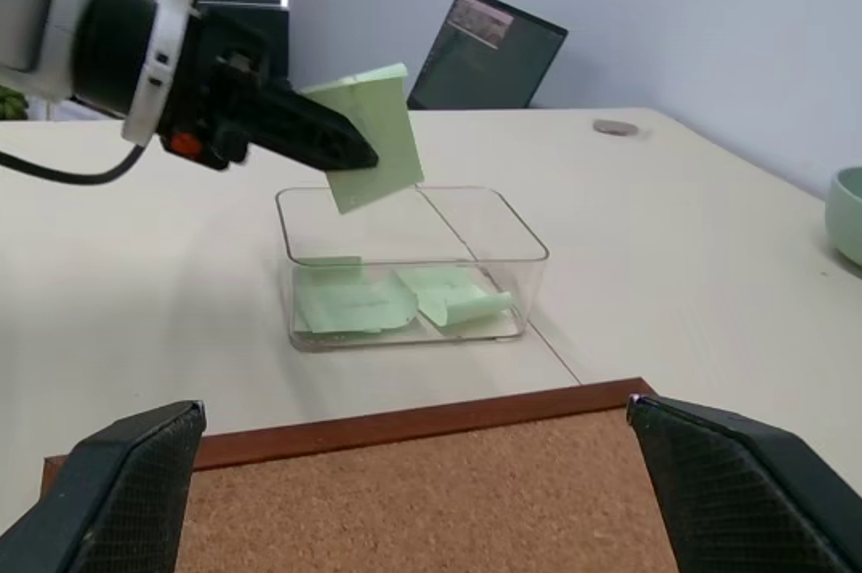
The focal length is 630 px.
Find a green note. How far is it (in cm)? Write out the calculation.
Pixel: (372, 117)
Edge pixels: (352, 75), (384, 196)
Size in the image = sqrt((384 - 352)^2 + (196 - 75)^2) = 125 px
Actual size: about 6.2 cm
Depth = focal length * actual size / size in the image = 630 * 6.2 / 125 = 31.2 cm
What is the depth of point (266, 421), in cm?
30.5
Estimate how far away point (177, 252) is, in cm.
44.3
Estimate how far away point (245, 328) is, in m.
0.377
